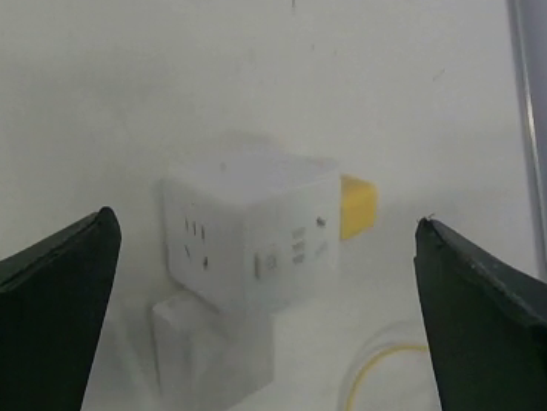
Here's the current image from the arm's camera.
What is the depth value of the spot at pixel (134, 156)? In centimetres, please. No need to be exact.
29
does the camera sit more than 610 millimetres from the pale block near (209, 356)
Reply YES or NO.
NO.
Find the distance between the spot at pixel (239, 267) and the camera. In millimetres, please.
237
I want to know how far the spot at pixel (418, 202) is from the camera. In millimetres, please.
429
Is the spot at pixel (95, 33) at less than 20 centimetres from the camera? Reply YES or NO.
NO.
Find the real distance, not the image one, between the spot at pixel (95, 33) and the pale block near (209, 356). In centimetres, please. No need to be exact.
17
